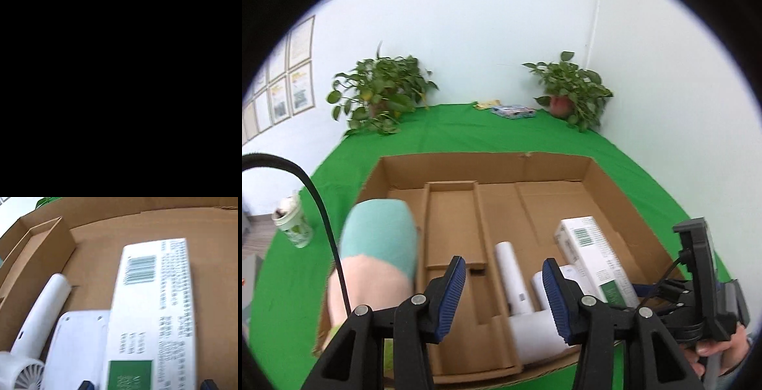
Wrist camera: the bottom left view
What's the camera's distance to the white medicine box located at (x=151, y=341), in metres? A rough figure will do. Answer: Somewhere near 0.12 m.
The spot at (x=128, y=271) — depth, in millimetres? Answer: I'd estimate 172 mm.
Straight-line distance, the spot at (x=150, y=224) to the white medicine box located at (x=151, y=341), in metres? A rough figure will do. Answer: approx 0.21 m
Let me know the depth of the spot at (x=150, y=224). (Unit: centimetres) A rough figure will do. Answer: Somewhere near 28 cm.
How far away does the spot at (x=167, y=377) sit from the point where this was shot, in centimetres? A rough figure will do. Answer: Roughly 10 cm.
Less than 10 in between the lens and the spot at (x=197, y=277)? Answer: yes
